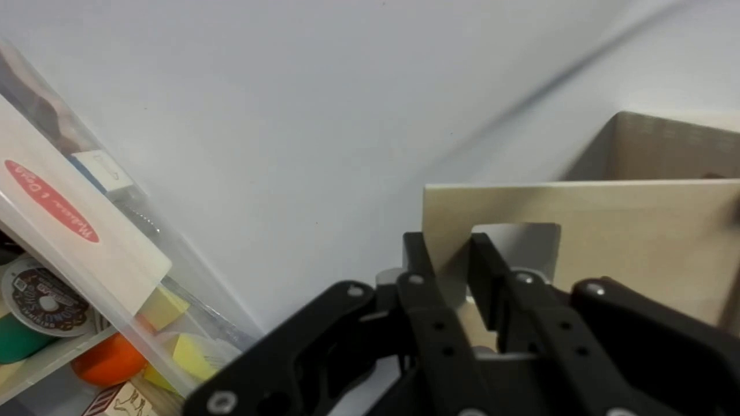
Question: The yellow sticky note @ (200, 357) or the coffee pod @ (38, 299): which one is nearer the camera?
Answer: The coffee pod.

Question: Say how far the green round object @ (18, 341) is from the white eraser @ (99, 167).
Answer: 0.121 m.

